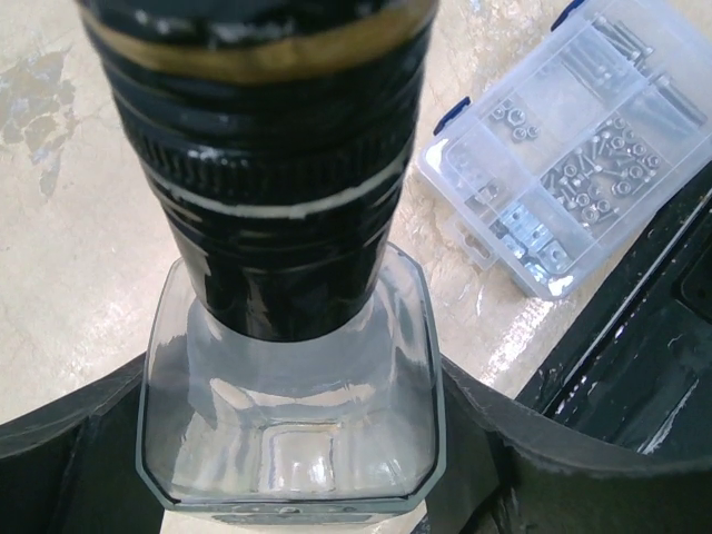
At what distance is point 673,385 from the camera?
352 mm

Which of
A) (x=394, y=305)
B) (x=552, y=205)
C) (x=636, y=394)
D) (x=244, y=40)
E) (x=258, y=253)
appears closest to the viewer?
(x=244, y=40)

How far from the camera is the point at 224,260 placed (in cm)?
6.8

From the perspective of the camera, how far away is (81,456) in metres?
0.07

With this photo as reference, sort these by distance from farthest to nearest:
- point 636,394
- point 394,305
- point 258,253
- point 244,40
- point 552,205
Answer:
point 636,394
point 552,205
point 394,305
point 258,253
point 244,40

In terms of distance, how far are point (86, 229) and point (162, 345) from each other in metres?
0.29

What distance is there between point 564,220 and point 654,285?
0.325 feet

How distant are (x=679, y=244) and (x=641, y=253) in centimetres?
2.8

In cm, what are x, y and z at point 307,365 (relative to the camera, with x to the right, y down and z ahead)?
(-1.0, 2.0, 9.5)

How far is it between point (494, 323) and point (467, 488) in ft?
0.92

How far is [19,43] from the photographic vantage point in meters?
0.36

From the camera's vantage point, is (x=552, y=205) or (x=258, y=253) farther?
(x=552, y=205)

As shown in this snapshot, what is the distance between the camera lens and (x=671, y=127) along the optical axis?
35.9 cm

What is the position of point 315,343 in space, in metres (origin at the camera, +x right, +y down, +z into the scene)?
(-0.008, 0.015, 0.094)

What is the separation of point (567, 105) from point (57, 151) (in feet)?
1.27

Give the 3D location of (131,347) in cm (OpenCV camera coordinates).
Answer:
(-16.5, 5.9, 34.1)

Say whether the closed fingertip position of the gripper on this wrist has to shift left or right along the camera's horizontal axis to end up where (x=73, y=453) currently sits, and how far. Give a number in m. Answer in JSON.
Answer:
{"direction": "left", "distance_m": 0.027}

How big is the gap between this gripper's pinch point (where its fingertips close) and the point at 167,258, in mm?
239

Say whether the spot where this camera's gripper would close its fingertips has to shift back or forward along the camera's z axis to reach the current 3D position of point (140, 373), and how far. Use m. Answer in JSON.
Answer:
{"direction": "back", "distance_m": 0.042}

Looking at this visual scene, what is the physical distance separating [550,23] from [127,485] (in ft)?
1.38

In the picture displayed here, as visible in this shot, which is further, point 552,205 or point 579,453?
point 552,205

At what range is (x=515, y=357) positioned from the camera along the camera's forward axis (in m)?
0.35

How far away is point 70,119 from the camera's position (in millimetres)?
357

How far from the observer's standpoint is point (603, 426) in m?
0.35

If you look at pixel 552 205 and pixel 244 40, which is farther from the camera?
pixel 552 205

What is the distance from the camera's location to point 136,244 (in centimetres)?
34.9

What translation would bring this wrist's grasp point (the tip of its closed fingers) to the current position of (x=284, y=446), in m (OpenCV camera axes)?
(0.003, 0.011, -0.052)
